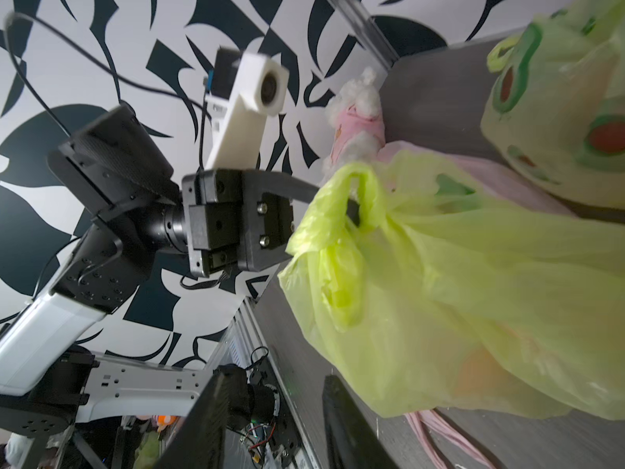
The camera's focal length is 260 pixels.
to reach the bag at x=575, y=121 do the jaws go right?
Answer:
Yes.
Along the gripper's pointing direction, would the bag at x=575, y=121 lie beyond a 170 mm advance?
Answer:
No.
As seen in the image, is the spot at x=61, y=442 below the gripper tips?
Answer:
Yes.
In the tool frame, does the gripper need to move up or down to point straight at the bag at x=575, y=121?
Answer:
Up.
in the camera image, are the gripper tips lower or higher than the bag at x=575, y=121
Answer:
Lower.
